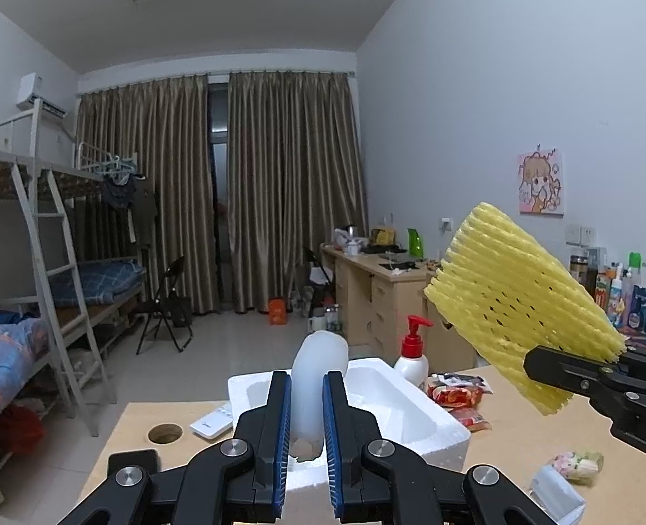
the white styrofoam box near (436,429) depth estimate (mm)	226
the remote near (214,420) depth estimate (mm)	451
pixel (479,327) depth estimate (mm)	170
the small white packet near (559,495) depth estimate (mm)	241
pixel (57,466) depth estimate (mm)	965
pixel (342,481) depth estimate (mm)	66
